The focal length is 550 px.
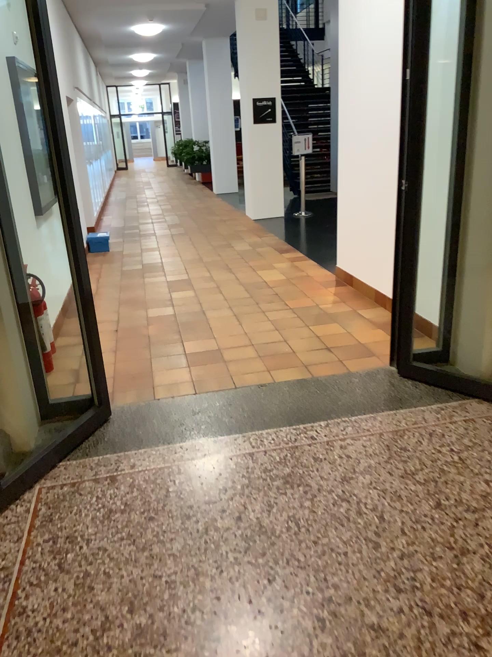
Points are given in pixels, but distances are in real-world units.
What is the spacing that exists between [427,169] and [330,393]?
1432 millimetres

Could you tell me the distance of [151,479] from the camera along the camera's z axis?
99.1 inches

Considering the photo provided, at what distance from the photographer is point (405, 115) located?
2893mm

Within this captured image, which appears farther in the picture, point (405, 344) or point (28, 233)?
point (28, 233)

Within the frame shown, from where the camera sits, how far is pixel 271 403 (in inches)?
125

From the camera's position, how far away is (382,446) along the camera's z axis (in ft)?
8.79

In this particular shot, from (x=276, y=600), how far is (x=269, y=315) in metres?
2.93

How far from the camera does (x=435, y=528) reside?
6.97 ft

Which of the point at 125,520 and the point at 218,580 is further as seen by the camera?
the point at 125,520

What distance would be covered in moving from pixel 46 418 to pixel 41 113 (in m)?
1.63

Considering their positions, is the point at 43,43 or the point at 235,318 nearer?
the point at 43,43

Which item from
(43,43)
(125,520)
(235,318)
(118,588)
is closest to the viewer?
(118,588)

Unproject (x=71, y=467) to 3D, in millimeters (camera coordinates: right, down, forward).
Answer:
(-841, 707, 2650)

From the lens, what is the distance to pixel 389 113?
4.23m

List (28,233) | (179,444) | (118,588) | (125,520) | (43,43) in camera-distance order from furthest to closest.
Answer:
(28,233)
(179,444)
(43,43)
(125,520)
(118,588)

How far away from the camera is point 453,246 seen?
3.26 m

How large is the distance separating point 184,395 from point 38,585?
4.89 ft

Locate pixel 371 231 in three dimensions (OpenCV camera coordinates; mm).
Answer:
(1103, -785, 4750)

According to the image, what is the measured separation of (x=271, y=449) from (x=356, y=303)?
2373mm

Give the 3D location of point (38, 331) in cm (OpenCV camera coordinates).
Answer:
(-114, 5, 302)

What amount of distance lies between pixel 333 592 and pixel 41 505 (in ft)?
4.27

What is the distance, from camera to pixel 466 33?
9.70 ft

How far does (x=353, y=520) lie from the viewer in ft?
7.18
